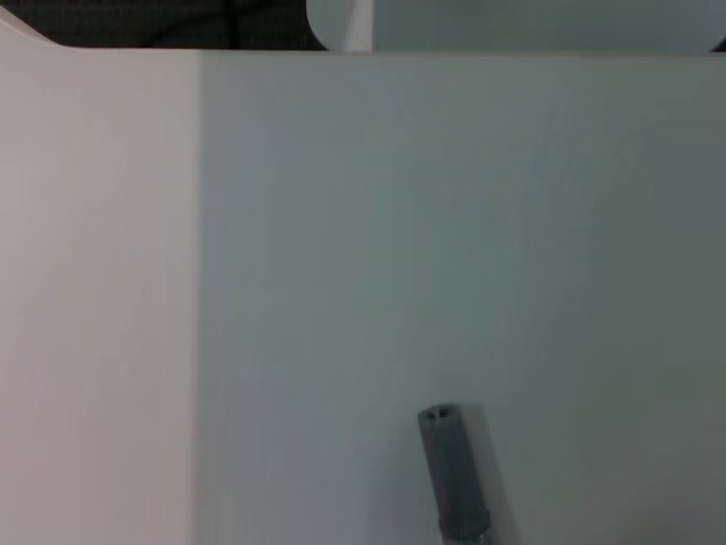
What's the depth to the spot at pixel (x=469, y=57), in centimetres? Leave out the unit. 18.1
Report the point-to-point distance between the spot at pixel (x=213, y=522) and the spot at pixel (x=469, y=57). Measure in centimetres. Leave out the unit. 15.2
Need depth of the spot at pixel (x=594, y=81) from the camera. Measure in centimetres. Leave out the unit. 17.7
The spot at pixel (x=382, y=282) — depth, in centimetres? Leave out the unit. 19.2
